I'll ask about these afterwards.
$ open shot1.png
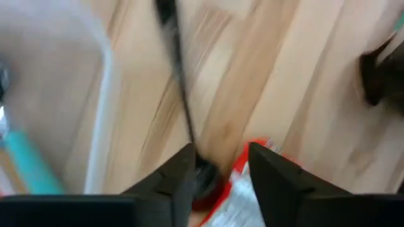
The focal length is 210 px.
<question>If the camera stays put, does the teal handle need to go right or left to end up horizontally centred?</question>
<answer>right</answer>
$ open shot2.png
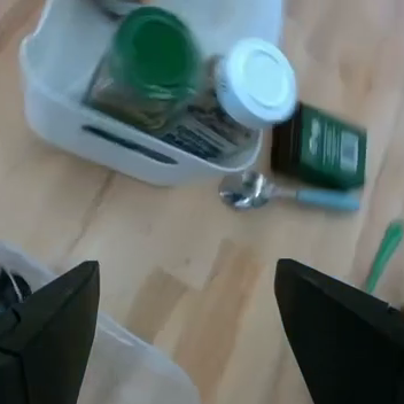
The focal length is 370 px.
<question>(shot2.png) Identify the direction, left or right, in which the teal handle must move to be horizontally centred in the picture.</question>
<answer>left</answer>
